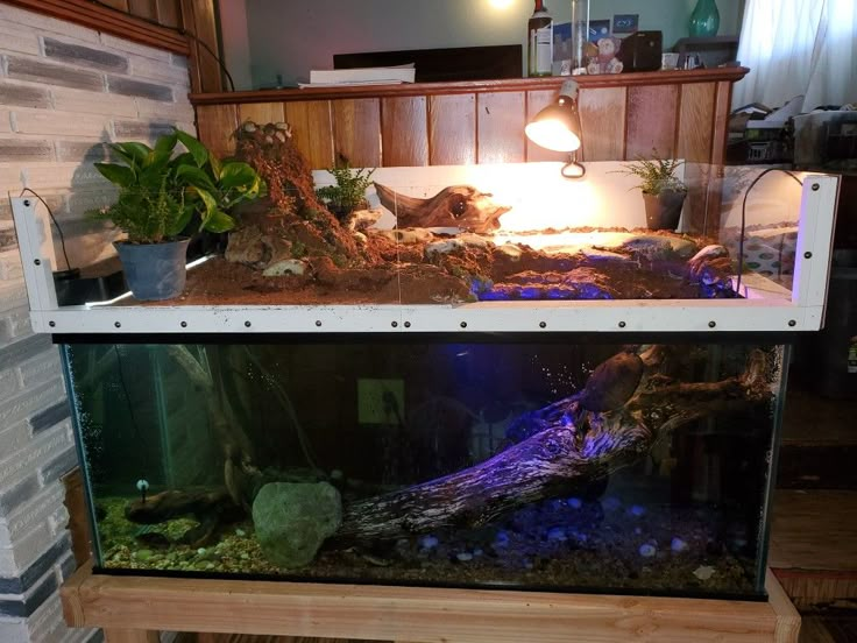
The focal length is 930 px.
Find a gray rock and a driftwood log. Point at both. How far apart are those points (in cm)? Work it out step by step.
Gray rock: at (295, 521), depth ≈ 207.1 cm
Driftwood log: at (522, 466), depth ≈ 200.1 cm
Difference across the image ≈ 51.7 cm
Depth difference = 207.1 − 200.1 = 7.0 cm
Total distance = √(difference across the image² + depth difference²) = √(51.7² + 7.0²) = 52.2 cm
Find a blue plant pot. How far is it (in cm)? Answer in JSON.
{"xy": [154, 268], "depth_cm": 197.0}
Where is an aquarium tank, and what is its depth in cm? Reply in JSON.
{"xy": [431, 461], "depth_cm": 201.5}
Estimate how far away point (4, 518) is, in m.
2.06
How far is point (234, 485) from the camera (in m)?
2.09
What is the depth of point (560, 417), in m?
1.95
